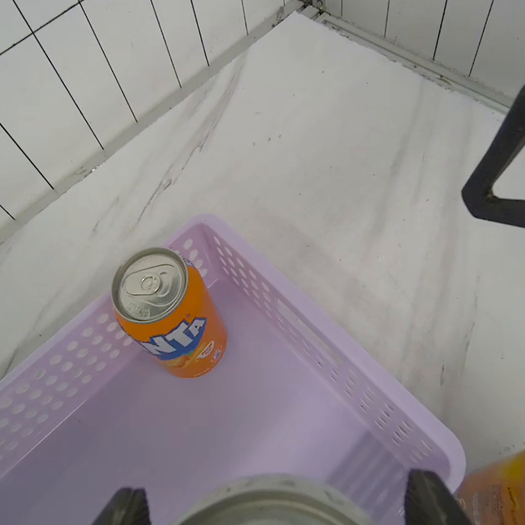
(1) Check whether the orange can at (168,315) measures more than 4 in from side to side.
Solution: Nope
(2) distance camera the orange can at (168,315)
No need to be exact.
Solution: About 11 in
